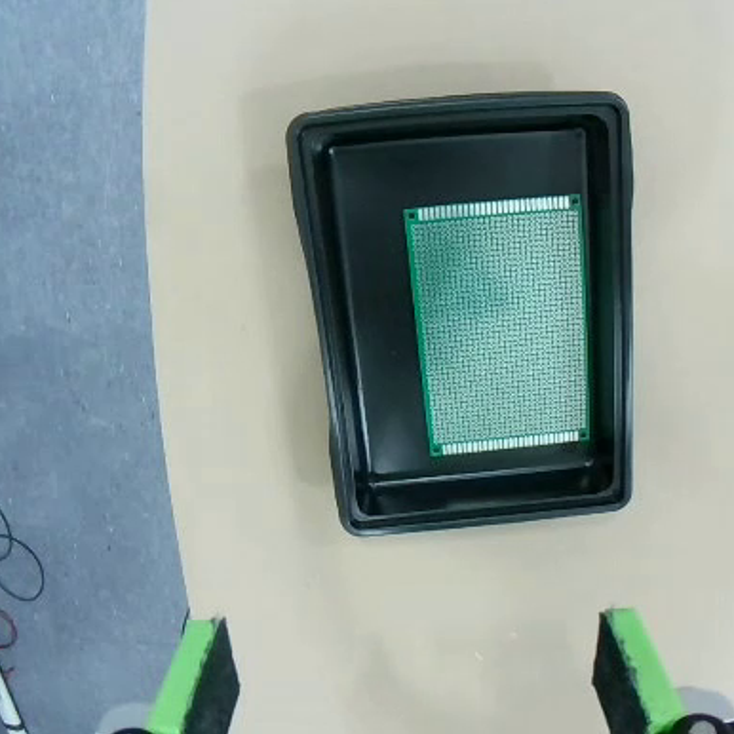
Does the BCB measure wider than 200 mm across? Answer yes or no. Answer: no
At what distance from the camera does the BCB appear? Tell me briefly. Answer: From the viewpoint of this photo, the BCB is 313 mm away.
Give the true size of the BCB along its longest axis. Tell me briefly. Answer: The physical length of the BCB comes to roughly 119 mm.
